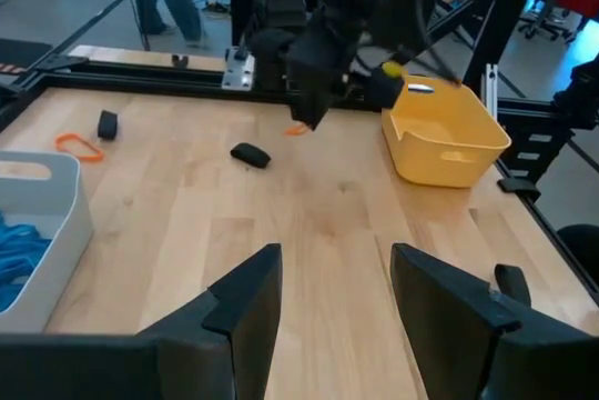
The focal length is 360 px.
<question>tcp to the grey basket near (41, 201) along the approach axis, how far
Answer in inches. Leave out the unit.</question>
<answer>9.7</answer>
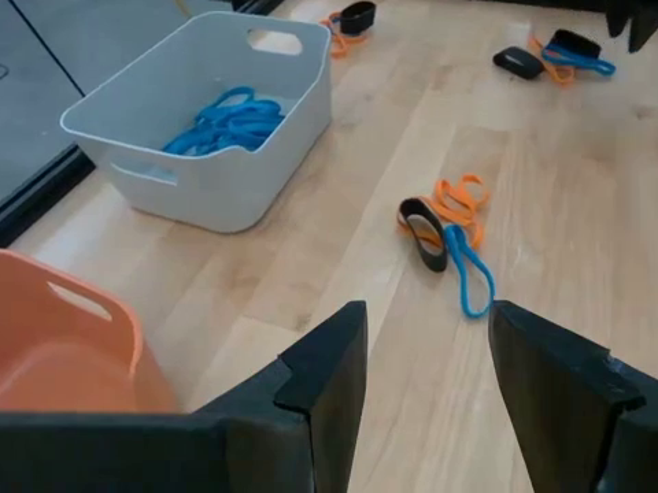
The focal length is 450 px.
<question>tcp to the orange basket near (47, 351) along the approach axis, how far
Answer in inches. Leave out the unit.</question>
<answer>5.6</answer>
